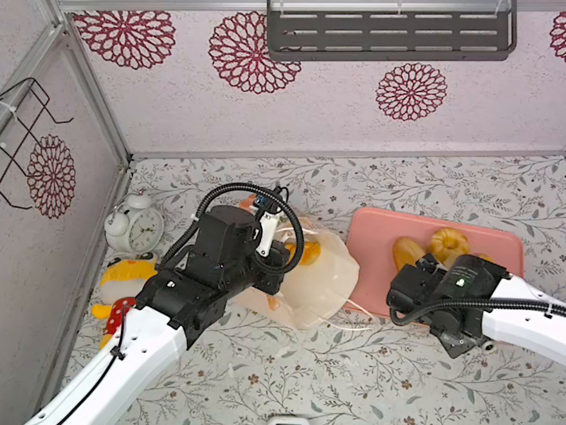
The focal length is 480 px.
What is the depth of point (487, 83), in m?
1.138
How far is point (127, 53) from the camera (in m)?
1.054
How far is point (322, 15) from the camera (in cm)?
96.1
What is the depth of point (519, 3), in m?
0.926
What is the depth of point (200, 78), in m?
1.104
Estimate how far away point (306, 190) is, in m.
1.168
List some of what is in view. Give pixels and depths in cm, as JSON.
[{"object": "white alarm clock", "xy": [137, 228], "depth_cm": 99.9}]
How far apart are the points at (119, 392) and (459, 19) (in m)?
0.875
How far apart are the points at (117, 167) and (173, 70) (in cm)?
34.5
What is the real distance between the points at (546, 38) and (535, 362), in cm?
67.6
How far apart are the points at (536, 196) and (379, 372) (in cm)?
59.3
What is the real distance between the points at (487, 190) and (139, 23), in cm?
87.3
